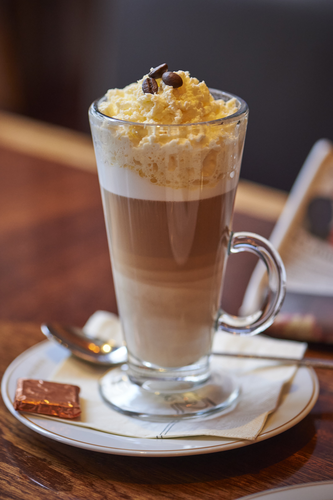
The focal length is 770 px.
The additional distance from the camera to the spoon bowl at <85, 345>, beyond the tall glass latte mug at <174, 259>, is 6.1 centimetres.
The distance from the white paper napkin at <223, 425> to the chocolate square in foil at <47, 398> is 8.5 centimetres.
From the lens, the chocolate square in foil is about 36.9 centimetres away.
